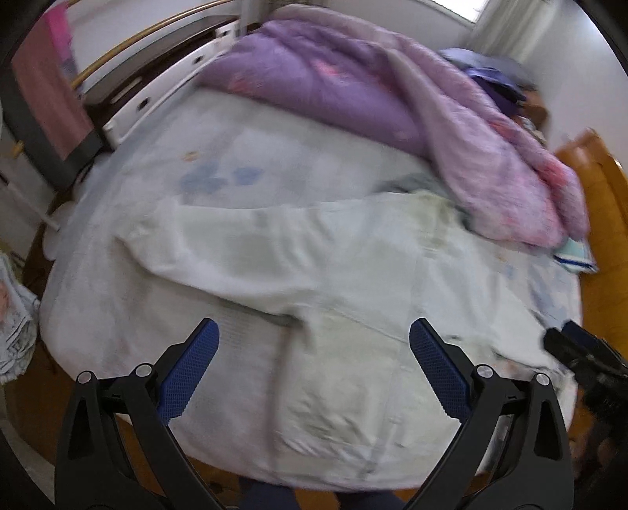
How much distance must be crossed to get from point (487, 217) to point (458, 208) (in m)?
0.113

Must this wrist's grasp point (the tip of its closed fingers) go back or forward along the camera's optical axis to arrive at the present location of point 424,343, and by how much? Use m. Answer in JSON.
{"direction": "back", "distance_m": 0.030}

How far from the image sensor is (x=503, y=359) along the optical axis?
1.533 ft

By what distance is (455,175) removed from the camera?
0.589 metres

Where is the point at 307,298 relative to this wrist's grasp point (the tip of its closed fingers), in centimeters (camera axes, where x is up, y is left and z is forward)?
(-4.7, 1.2, 30.0)

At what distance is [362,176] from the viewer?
1.873 ft

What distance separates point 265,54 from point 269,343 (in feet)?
2.725

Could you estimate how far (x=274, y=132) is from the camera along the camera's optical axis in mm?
576

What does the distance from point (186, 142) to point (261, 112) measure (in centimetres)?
22.9

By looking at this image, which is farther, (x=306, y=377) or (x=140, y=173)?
(x=140, y=173)

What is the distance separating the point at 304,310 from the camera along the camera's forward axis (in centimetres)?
41.9

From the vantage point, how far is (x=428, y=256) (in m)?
0.507

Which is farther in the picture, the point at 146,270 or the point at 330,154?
the point at 330,154

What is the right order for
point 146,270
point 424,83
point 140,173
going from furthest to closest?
point 424,83, point 140,173, point 146,270

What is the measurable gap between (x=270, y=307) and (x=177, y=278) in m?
0.175

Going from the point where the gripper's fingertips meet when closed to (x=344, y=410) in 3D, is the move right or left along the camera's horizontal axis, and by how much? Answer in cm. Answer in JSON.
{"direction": "right", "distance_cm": 5.2}

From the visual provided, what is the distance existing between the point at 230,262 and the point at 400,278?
0.340 metres

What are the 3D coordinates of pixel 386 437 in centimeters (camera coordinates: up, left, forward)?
(-36.0, -14.0, 35.4)

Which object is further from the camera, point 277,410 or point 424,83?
point 424,83

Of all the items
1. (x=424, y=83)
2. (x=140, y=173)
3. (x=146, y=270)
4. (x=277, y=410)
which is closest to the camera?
(x=277, y=410)

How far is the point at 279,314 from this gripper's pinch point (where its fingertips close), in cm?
29.8

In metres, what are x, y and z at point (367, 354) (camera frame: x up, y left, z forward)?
(-0.188, -0.099, 0.415)

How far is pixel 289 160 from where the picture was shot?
550mm

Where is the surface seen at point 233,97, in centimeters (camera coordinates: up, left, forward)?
(48.3, 25.0, 60.2)

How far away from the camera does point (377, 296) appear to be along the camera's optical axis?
0.458m

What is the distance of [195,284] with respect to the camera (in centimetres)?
37.7

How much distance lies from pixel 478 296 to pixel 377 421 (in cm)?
39.9
